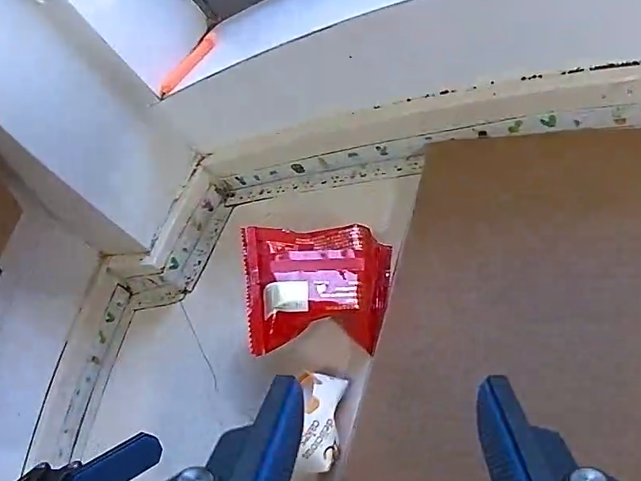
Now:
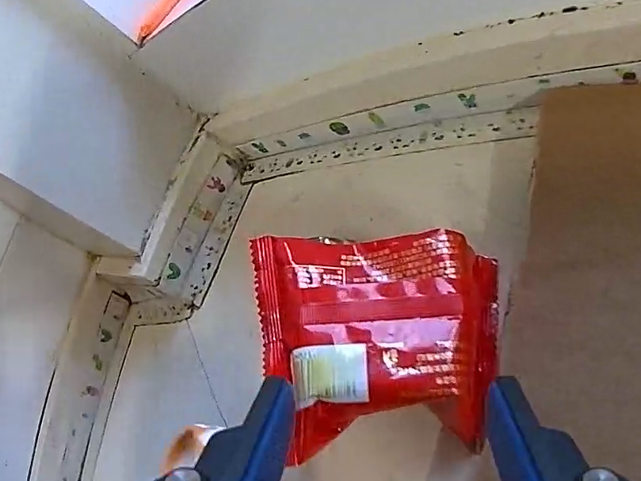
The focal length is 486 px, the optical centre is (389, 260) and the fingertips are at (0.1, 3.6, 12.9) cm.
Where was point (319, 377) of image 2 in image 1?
[279, 298]
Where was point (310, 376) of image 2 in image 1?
[275, 298]
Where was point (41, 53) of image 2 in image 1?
[89, 92]
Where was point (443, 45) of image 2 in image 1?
[367, 115]
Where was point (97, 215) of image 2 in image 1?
[120, 217]
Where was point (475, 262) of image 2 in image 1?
[376, 246]
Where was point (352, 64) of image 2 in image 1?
[309, 123]
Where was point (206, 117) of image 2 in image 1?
[202, 156]
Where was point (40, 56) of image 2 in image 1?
[88, 94]
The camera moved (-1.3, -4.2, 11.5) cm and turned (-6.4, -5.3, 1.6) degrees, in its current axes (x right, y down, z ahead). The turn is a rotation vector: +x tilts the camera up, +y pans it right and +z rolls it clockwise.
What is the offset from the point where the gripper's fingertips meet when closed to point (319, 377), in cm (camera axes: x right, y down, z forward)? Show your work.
In image 1: (279, 298)
Lens distortion: small
With the camera's turn undone = (279, 298) rotated by (6.4, 5.3, -1.6) degrees = (326, 246)
Parallax in y = 246 − 377 = -131 px
Pixels from centre = 246 − 260 = -14 px
Depth = (focal length × move down − pixels from centre × move ahead) ÷ parallax = (486 × (-4.2) − (-14) × 11.5) ÷ (-131) = (-2041.2 − (-161)) ÷ (-131) = -1880.2 ÷ (-131) = 14.4 cm
Right of the camera = (x − centre x) × depth ÷ focal length = (319 − 389) × 14.4 ÷ 486 = -2.1 cm
Down from the camera = (y − centre y) × depth ÷ focal length = (377 − 260) × 14.4 ÷ 486 = 3.5 cm
Offset = (right, down, depth) − fingertips = (-2.1, 3.5, 14.4) − (0.1, 3.6, 12.9) = (-2.2, -0.1, 1.5) cm
Between the fingers? maybe
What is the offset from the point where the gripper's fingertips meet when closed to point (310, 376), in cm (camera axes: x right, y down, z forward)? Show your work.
In image 1: (275, 298)
Lens distortion: small
With the camera's turn undone = (275, 298) rotated by (6.4, 5.3, -1.6) degrees = (322, 246)
Parallax in y = 246 − 376 = -130 px
Pixels from centre = 246 − 260 = -14 px
Depth = (focal length × move down − pixels from centre × move ahead) ÷ parallax = (486 × (-4.2) − (-14) × 11.5) ÷ (-130) = (-2041.2 − (-161)) ÷ (-130) = -1880.2 ÷ (-130) = 14.5 cm
Right of the camera = (x − centre x) × depth ÷ focal length = (310 − 389) × 14.5 ÷ 486 = -2.4 cm
Down from the camera = (y − centre y) × depth ÷ focal length = (376 − 260) × 14.5 ÷ 486 = 3.5 cm
Offset = (right, down, depth) − fingertips = (-2.4, 3.5, 14.5) − (0.1, 3.6, 12.9) = (-2.5, -0.1, 1.6) cm
Between the fingers? no
